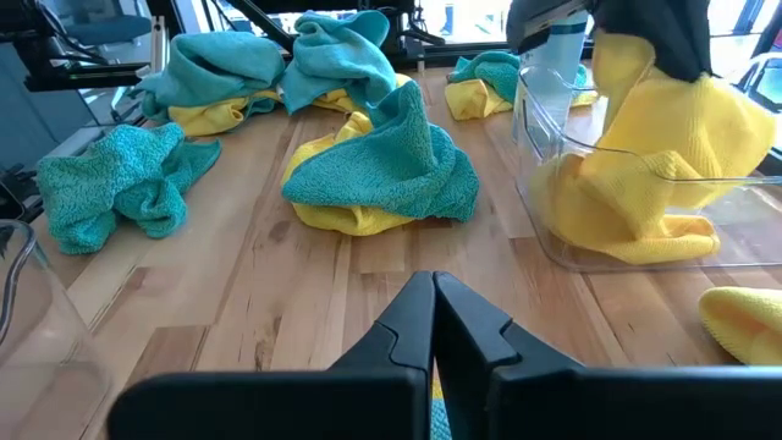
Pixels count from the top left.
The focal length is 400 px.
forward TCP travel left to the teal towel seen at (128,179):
23 cm.
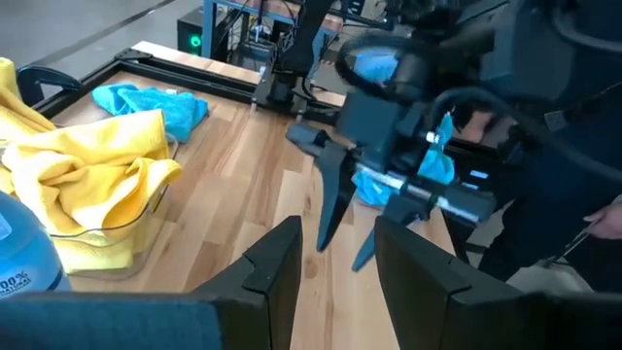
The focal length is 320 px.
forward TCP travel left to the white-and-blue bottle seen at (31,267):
7 cm.
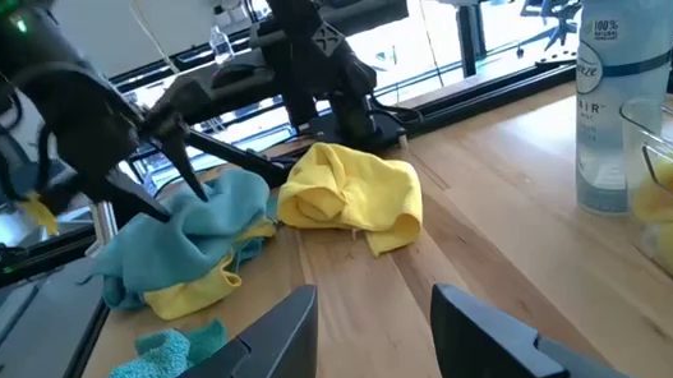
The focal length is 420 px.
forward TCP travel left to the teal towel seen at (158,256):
27 cm.
